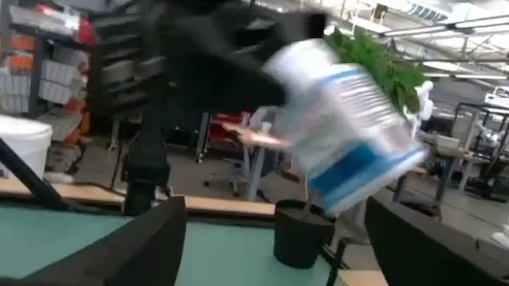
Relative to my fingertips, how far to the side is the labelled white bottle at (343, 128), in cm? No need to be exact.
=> Right 4 centimetres
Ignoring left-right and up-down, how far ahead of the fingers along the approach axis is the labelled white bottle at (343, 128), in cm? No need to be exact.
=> ~5 centimetres
